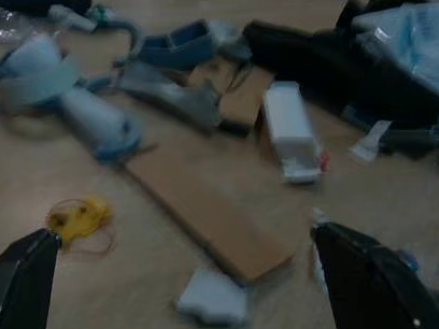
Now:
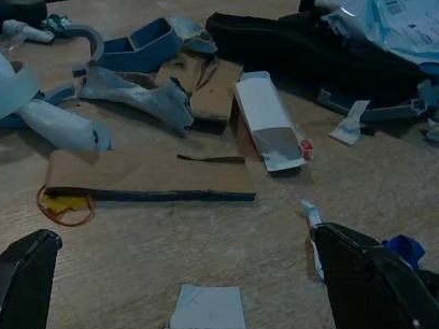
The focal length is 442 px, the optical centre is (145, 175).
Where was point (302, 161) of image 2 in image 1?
[319, 171]
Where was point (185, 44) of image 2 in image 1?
[221, 47]
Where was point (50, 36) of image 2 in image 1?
[93, 24]
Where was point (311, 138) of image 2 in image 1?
[330, 150]
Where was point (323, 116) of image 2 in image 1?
[345, 131]
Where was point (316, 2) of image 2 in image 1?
[354, 20]
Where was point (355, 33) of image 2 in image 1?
[387, 55]
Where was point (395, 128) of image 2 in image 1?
[413, 151]
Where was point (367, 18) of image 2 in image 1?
[401, 42]
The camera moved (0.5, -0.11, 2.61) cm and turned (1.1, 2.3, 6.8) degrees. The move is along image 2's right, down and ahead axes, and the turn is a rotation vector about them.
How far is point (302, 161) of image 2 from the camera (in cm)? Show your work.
Same point in image 1: (319, 171)
Lens distortion: small
Corrected for the turn = (319, 171) rotated by (-1.1, -2.3, -6.8) degrees = (298, 160)
Shift in x = 298 - 302 = -4 px, too small to triangulate
Estimated depth ≈ 32.3 cm
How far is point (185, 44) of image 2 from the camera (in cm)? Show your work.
Same point in image 1: (221, 47)
Lens distortion: small
Corrected for the turn = (221, 47) rotated by (-1.1, -2.3, -6.8) degrees = (188, 50)
Shift in y = 50 - 44 = 6 px, too small to triangulate
Estimated depth ≈ 46.5 cm
